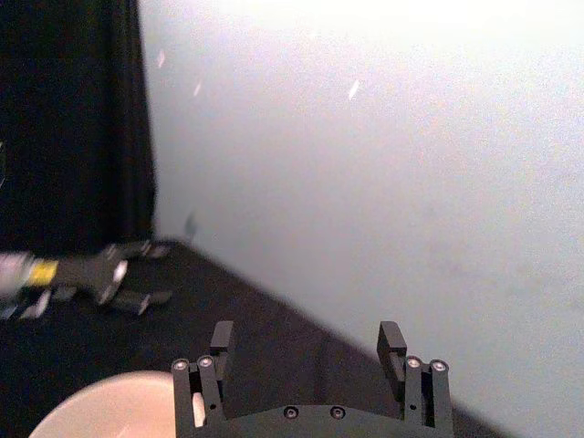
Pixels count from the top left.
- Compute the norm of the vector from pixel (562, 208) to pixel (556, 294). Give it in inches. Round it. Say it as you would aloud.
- Three inches
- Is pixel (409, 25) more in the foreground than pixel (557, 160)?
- No
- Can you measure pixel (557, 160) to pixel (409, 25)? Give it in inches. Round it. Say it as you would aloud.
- Eight inches
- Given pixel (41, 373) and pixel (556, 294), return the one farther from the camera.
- Pixel (41, 373)
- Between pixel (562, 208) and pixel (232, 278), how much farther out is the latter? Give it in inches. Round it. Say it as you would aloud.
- Sixteen inches
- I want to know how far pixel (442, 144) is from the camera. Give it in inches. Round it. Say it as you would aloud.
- Sixteen inches
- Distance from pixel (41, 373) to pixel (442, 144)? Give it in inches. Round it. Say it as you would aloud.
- Twenty-two inches
